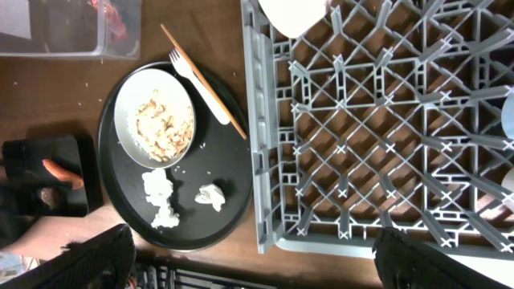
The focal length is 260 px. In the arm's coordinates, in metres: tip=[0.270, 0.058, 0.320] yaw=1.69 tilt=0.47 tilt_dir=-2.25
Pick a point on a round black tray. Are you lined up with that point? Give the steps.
Round black tray: at (222, 160)
Spot straight below the gripper: (327, 148)
Gap right in the image ≈ -0.181 m
Gap up in the image ≈ -0.029 m
Image right, in the arm's axes = (cos(yaw), sin(yaw)) = (cos(1.69), sin(1.69)) = (-0.119, 0.993)
Image up, in the arm's axes = (-sin(yaw), cos(yaw)) = (-0.993, -0.119)
Move = gap right × image right + gap up × image up = -0.181 × (-0.119, 0.993) + (-0.029) × (-0.993, -0.119) = (0.050, -0.176) m
Target = tip + move = (0.270, 0.058) + (0.050, -0.176) = (0.320, -0.118) m
Length of the move = √(0.050² + (-0.176)²) = 0.183 m
Lined up (within 0.02 m)? 0.183 ≥ 0.02, so no
